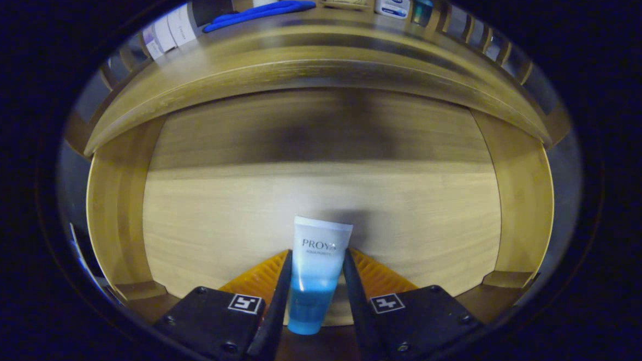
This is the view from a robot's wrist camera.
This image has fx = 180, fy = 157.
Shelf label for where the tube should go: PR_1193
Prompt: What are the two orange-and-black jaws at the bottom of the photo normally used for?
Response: Gripping objects

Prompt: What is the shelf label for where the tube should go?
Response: The tube should go to the shelf labelled PR_1193.

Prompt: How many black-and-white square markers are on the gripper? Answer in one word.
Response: Two

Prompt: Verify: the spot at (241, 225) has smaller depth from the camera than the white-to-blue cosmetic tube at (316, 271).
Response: No.

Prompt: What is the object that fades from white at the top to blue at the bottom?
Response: A cosmetic tube

